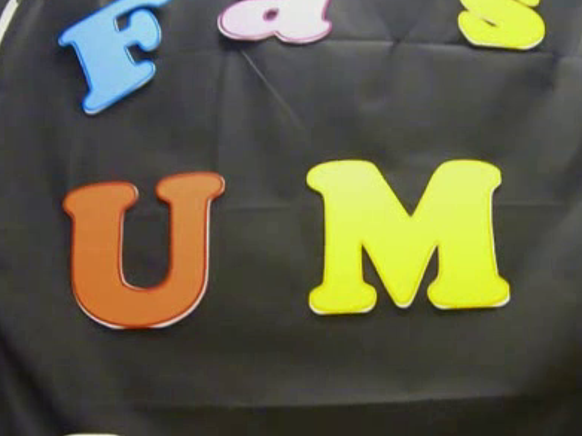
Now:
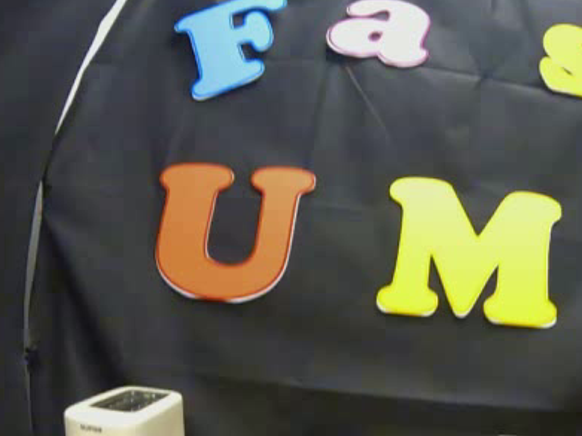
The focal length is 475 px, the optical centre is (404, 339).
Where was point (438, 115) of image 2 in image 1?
[351, 89]
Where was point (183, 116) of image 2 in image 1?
[78, 135]
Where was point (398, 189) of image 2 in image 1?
[316, 177]
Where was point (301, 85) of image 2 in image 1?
[197, 80]
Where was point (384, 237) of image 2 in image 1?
[308, 232]
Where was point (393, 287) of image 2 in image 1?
[326, 286]
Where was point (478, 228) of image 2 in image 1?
[410, 207]
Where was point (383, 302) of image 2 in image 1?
[317, 304]
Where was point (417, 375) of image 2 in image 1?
[367, 377]
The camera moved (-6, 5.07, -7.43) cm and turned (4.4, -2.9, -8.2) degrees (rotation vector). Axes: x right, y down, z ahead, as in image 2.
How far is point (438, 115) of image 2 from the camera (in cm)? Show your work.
Match in image 1: (351, 89)
Lens distortion: too large to triangulate
Depth: about 84.2 cm
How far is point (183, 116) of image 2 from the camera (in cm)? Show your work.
Match in image 1: (78, 135)
Lens distortion: too large to triangulate
Depth: about 78.8 cm
